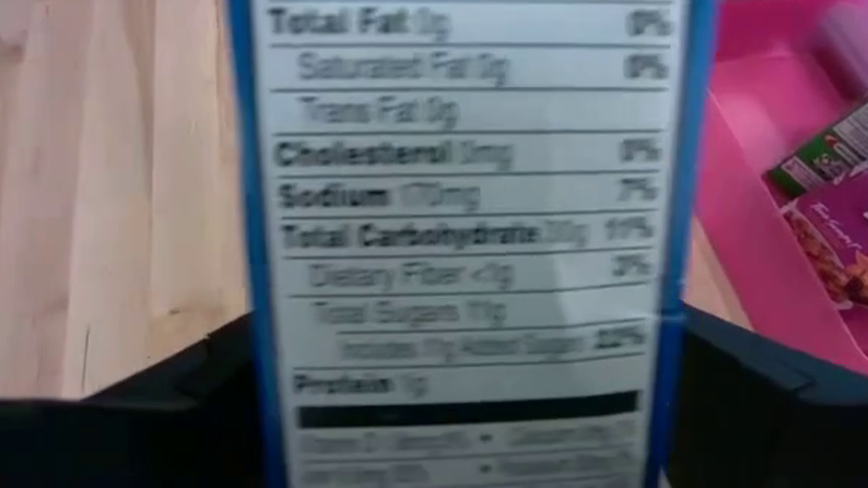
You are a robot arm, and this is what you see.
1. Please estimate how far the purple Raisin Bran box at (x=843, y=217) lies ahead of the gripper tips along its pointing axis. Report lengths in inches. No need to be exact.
around 6 inches
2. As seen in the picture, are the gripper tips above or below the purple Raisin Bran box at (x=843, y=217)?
below
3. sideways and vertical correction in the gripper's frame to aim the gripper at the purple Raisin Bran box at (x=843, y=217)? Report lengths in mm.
right by 217 millimetres / down by 35 millimetres
